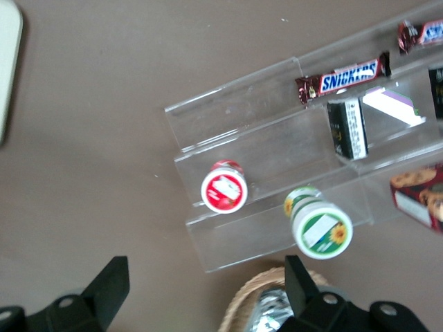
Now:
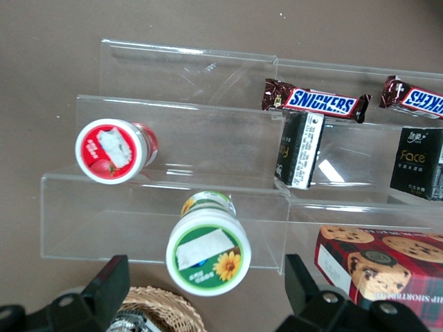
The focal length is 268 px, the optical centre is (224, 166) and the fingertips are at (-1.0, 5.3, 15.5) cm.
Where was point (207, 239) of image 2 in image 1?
[319, 223]
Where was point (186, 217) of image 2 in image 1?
[298, 215]
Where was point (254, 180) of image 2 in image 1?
[321, 163]
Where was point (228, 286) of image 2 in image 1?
[344, 246]
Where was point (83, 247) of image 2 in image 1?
[229, 257]
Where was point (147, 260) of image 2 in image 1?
[275, 250]
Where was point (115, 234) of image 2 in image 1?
[245, 241]
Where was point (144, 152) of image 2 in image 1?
[245, 182]
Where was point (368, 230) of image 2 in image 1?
[429, 167]
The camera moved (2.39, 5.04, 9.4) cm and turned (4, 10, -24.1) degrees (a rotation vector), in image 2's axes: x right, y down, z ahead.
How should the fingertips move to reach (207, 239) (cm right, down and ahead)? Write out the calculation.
Same point in image 1: (319, 223)
Lens distortion: small
With the camera's turn undone = (319, 223) rotated by (-4, -10, 24.1) degrees = (237, 264)
Parallax in x = 237 - 207 = 30 px
Pixels from centre = 237 - 224 = 13 px
Depth = (focal length × move right - pixels from centre × move ahead) / parallax = (268 × 2.39 - 13 × 9.4) / 30 = (640.52 - 122.2) / 30 = 518.32 / 30 = 17.3 cm
Right of the camera = (x - centre x) × depth / focal length = (207 - 224) × 17.3 / 268 = -1.1 cm
Down from the camera = (y - centre y) × depth / focal length = (239 - 166) × 17.3 / 268 = 4.7 cm
From the fingertips = (right, down, depth) - fingertips = (-1.1, 4.7, 17.3) - (-1.0, 5.3, 15.5) = (-0.1, -0.6, 1.8) cm
If I closed now, would that point be between the fingertips? no
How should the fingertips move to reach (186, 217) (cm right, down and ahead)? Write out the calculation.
Same point in image 1: (298, 215)
Lens distortion: small
With the camera's turn undone = (298, 215) rotated by (-4, -10, 24.1) degrees = (222, 249)
Parallax in x = 222 - 186 = 36 px
Pixels from centre = 222 - 224 = -2 px
Depth = (focal length × move right - pixels from centre × move ahead) / parallax = (268 × 2.39 - (-2) × 9.4) / 36 = (640.52 - (-18.8)) / 36 = 659.32 / 36 = 18.3 cm
Right of the camera = (x - centre x) × depth / focal length = (186 - 224) × 18.3 / 268 = -2.6 cm
Down from the camera = (y - centre y) × depth / focal length = (217 - 166) × 18.3 / 268 = 3.5 cm
From the fingertips = (right, down, depth) - fingertips = (-2.6, 3.5, 18.3) - (-1.0, 5.3, 15.5) = (-1.6, -1.8, 2.8) cm
If I closed now, would that point be between the fingertips? no
